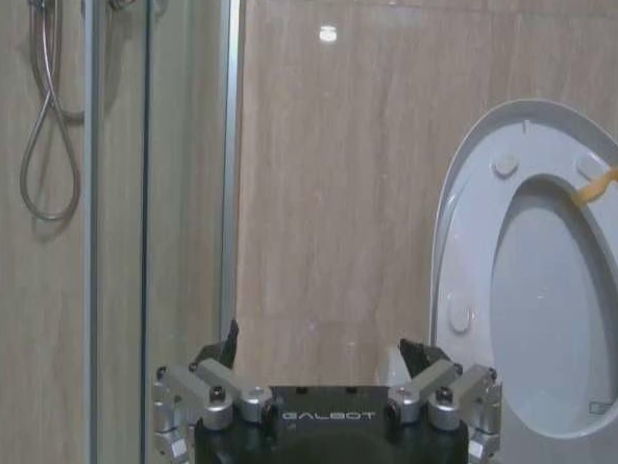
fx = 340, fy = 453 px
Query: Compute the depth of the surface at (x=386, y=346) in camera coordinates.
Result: 79.5 centimeters
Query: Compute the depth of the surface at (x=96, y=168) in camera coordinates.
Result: 39.2 centimeters
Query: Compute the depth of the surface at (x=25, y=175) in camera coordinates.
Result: 80.6 centimeters
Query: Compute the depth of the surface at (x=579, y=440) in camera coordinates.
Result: 45.8 centimeters
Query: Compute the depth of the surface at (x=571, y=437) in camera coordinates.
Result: 46.0 centimeters
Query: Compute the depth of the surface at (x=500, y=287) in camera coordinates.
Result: 55.8 centimeters
